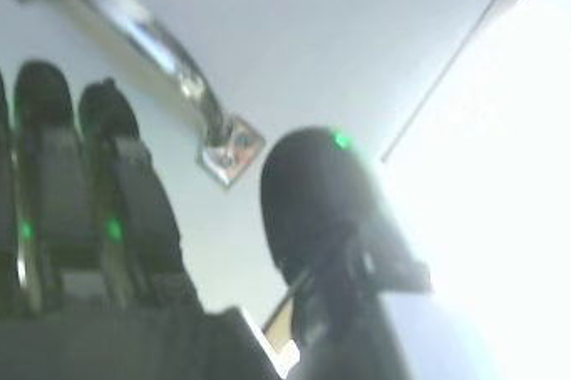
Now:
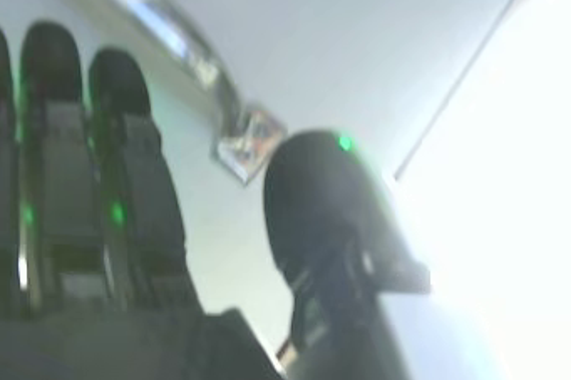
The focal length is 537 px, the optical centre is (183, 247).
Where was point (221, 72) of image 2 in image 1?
[206, 88]
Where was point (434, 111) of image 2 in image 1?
[400, 126]
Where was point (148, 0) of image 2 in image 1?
[141, 24]
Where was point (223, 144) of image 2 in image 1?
[207, 151]
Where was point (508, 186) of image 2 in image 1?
[482, 200]
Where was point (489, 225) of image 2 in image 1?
[464, 236]
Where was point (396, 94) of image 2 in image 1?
[365, 110]
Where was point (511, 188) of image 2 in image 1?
[485, 202]
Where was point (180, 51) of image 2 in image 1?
[170, 67]
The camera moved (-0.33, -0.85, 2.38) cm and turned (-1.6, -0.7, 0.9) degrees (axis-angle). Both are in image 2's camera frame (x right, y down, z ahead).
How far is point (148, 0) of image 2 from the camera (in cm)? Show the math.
In image 1: (141, 24)
Lens distortion: small
With the camera's turn undone = (141, 24) rotated by (1.6, 0.7, -0.9) degrees = (143, 7)
Disparity in y = 7 − 0 = 7 px, too small to triangulate
Depth ≈ 19.2 cm
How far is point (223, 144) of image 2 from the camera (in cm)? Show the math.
In image 1: (207, 151)
Lens distortion: small
With the camera's turn undone = (207, 151) rotated by (1.6, 0.7, -0.9) degrees = (212, 135)
Disparity in x = 212 − 223 = -11 px
Pixels from centre = 212 − 183 = 29 px
Depth = (focal length × move right − pixels from centre × move ahead) / disparity = (537 × (-0.33) − 29 × 2.38) / (-11) = (-177.21 − 69.02) / (-11) = -246.23 / (-11) = 22.4 cm
